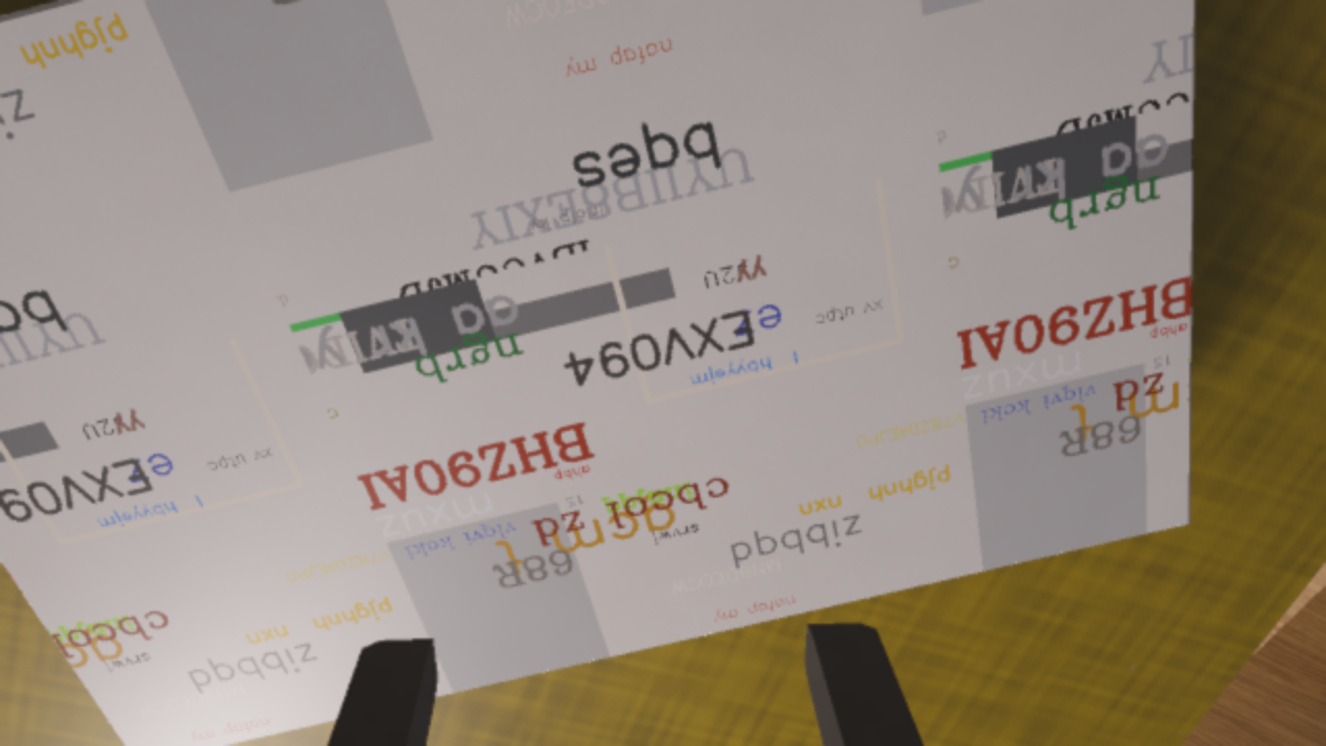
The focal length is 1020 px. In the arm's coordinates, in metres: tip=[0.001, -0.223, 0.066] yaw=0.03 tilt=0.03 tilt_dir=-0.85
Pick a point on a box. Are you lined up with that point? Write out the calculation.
Box: pixel (568, 324)
Spot straight below the gripper: (602, 263)
Error right in the image ≈ -0.007 m
Error up in the image ≈ -0.013 m
Image right, in the arm's axes = (cos(yaw), sin(yaw)) = (cos(0.03), sin(0.03)) = (1.000, 0.030)
Image up, in the arm's axes = (-sin(yaw), cos(yaw)) = (-0.030, 1.000)
Move = error right × image right + error up × image up = -0.007 × (1.000, 0.030) + (-0.013) × (-0.030, 1.000) = (-0.007, -0.013) m
Goal = tip + move = (0.001, -0.223) + (-0.007, -0.013) = (-0.006, -0.236) m
Length of the move = √((-0.007)² + (-0.013)²) = 0.015 m
Lined up (within 0.02 m)? 0.015 < 0.02, so yes
